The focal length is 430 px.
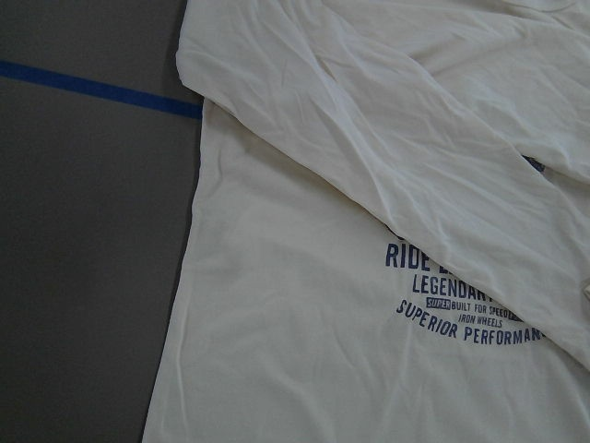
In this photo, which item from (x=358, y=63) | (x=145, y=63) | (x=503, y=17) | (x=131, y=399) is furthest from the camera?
(x=503, y=17)

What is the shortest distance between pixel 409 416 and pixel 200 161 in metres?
0.218

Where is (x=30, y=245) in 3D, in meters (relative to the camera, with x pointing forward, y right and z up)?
(0.250, -0.155, -0.013)

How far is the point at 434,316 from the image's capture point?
30.2cm

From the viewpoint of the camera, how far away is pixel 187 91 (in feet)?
0.945

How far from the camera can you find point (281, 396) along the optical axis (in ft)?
0.885

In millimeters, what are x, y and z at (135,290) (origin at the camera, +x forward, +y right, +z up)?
(260, -97, -40)

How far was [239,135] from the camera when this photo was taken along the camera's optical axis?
0.949 feet

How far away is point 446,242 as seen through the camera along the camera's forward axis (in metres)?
0.308

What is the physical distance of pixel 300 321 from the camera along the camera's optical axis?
279mm

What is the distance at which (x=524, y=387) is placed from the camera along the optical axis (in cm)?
31.1

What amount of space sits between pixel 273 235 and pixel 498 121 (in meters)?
0.204

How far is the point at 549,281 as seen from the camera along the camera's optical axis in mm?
327

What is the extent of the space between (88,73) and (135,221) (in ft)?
0.326

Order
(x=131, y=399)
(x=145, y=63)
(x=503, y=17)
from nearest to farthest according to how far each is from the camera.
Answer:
1. (x=131, y=399)
2. (x=145, y=63)
3. (x=503, y=17)

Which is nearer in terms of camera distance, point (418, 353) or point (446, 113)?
point (418, 353)

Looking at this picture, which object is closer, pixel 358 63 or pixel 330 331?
pixel 330 331

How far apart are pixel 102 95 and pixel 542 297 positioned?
341mm

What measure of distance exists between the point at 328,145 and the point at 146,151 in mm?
121

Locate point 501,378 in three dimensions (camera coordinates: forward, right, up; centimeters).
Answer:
(30.7, 14.7, -11.1)

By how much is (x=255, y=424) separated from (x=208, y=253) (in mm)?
109

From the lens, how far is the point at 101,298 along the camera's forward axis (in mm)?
255

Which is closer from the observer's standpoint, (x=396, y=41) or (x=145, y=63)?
(x=145, y=63)
